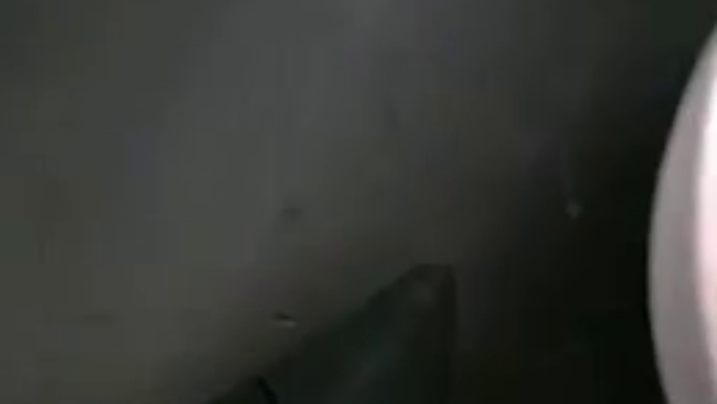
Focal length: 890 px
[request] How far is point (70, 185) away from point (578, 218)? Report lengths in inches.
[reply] 3.7
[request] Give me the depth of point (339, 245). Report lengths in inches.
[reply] 6.8
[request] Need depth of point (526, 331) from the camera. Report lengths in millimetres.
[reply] 172
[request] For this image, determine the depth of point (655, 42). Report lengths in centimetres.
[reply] 18.5
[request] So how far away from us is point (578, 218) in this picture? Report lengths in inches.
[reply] 7.0
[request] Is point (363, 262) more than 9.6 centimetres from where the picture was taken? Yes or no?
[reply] yes
